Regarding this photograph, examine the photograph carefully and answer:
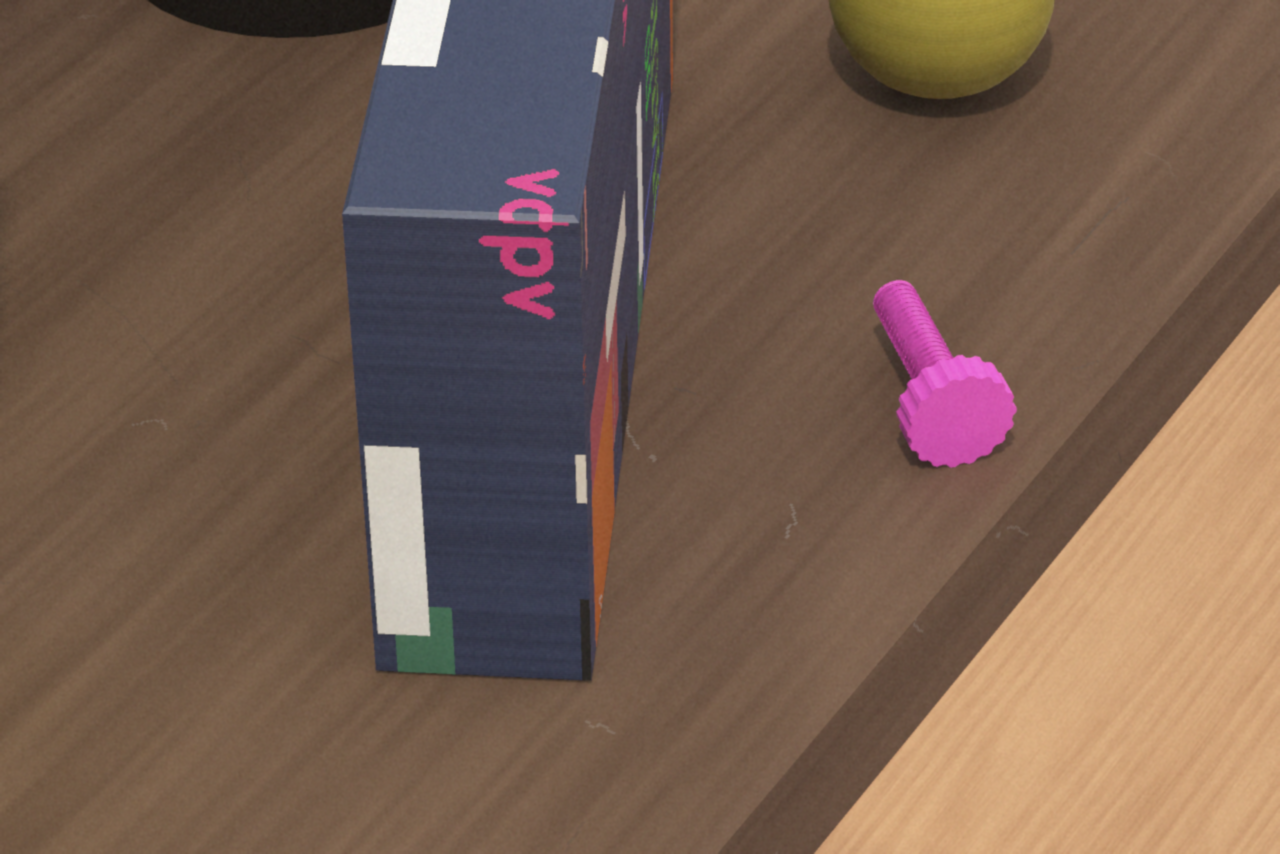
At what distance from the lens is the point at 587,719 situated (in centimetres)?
62.2

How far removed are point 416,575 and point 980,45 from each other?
175mm

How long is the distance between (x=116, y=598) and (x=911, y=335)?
14.2cm

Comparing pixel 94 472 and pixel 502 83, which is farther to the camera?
pixel 94 472

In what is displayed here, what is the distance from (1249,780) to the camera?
160.2 centimetres

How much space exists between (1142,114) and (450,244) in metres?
0.214

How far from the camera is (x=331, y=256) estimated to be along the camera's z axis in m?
0.718

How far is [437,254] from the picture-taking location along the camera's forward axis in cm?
57.7

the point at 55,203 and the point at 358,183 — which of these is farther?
the point at 55,203

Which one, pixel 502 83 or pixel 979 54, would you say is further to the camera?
pixel 979 54

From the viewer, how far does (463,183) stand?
0.578 m

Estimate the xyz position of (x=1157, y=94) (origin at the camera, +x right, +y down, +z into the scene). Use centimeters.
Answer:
(9.8, -6.3, 75.4)

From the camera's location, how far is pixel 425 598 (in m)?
0.620

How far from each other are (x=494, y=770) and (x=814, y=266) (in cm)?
14.0

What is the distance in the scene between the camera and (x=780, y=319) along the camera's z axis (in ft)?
2.301

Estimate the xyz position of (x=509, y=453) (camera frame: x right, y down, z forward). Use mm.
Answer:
(-20, 4, 600)

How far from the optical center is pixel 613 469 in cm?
65.4
